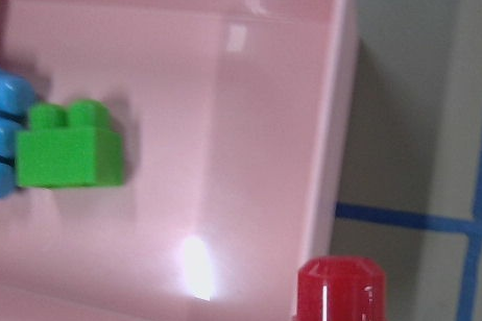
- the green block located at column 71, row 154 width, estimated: 71 mm
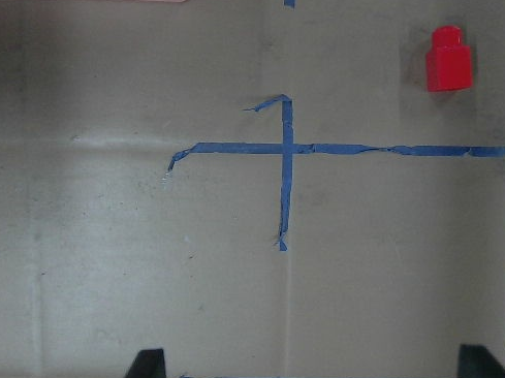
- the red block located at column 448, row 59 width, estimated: 40 mm
